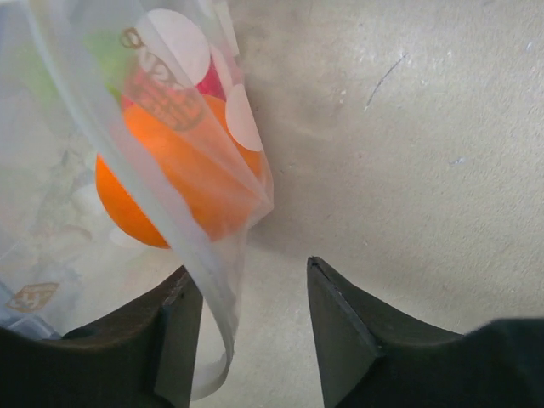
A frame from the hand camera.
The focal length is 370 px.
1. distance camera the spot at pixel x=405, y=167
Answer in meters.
Somewhere near 0.196 m.
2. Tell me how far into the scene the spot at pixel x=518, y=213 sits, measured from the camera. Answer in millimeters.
The depth is 170 mm.
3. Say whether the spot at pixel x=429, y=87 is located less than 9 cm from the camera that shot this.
No
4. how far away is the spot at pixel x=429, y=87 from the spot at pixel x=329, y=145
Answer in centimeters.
The distance is about 6.0 cm.
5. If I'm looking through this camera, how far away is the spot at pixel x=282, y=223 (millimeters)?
I'd say 231 mm.
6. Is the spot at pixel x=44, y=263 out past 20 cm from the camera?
Yes
